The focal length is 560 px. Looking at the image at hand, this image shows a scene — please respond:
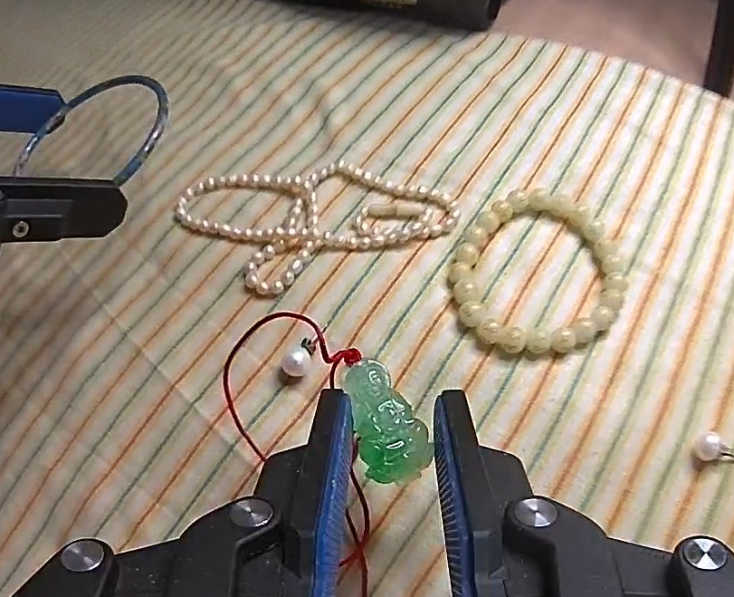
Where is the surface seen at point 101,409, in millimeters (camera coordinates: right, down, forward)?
(-86, 37, 165)

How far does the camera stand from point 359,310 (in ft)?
0.570

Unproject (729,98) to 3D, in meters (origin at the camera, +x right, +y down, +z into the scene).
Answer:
(0.178, -0.096, 0.219)

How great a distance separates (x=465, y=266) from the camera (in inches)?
6.90

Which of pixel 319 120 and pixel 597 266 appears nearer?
pixel 597 266

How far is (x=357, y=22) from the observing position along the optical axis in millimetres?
252

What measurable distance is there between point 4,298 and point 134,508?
0.106 m

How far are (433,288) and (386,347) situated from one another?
2.5cm

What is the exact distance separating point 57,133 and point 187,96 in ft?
0.230

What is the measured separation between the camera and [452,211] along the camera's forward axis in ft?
0.617

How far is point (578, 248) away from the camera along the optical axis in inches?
6.99

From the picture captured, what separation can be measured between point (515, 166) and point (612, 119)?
5.2 centimetres

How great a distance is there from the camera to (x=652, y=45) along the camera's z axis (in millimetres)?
236

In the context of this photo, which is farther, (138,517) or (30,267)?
(30,267)

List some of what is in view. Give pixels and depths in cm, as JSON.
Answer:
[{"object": "pendant", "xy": [391, 427], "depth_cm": 11.8}]

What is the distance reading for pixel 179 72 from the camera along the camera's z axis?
245 millimetres

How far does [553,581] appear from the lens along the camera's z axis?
0.062 m
